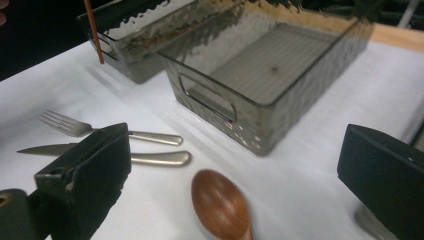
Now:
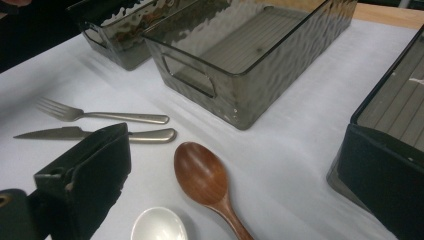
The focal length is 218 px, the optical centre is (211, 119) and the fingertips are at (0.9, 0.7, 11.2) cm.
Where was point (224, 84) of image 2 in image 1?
[248, 112]
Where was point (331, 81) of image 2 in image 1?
[351, 107]
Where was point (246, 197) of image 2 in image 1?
[268, 233]
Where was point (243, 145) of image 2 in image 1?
[262, 173]
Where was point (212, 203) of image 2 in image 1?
[233, 239]
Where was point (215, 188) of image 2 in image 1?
[236, 222]
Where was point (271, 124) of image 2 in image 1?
[291, 151]
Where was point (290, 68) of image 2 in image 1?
[311, 93]
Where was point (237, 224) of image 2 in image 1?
out of view
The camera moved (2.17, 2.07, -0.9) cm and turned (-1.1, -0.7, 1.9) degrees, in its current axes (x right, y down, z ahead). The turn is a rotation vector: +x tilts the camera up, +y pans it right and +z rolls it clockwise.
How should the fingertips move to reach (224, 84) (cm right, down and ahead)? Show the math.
Match in image 1: (248, 112)
Lens distortion: small
Without the rotation = (248, 112) rotated by (1.1, 0.7, -1.9) degrees = (250, 107)
Shift in x = 250 - 224 = 26 px
Pixels from centre = 250 - 211 = 39 px
Depth = (focal length × move right - pixels from centre × move ahead) / shift = (218 × 2.17 - 39 × (-0.9)) / 26 = (473.06 - (-35.1)) / 26 = 508.16 / 26 = 19.5 cm
Right of the camera = (x - centre x) × depth / focal length = (224 - 211) × 19.5 / 218 = 1.2 cm
Down from the camera = (y - centre y) × depth / focal length = (84 - 119) × 19.5 / 218 = -3.1 cm
From the fingertips = (right, down, depth) - fingertips = (1.2, -3.1, 19.5) - (0.9, 0.7, 11.2) = (0.3, -3.8, 8.3) cm
Between the fingers? no
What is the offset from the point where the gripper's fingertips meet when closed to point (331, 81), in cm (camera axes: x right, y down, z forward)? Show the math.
Match in image 1: (351, 107)
Lens distortion: small
Without the rotation = (351, 107) rotated by (1.1, 0.7, -1.9) degrees = (354, 98)
Shift in x = 354 - 331 = 23 px
Pixels from centre = 354 - 211 = 143 px
Depth = (focal length × move right - pixels from centre × move ahead) / shift = (218 × 2.17 - 143 × (-0.9)) / 23 = (473.06 - (-128.7)) / 23 = 601.76 / 23 = 26.2 cm
Right of the camera = (x - centre x) × depth / focal length = (331 - 211) × 26.2 / 218 = 14.4 cm
Down from the camera = (y - centre y) × depth / focal length = (81 - 119) × 26.2 / 218 = -4.6 cm
From the fingertips = (right, down, depth) - fingertips = (14.4, -4.6, 26.2) - (0.9, 0.7, 11.2) = (13.5, -5.3, 15.0) cm
Between the fingers? no
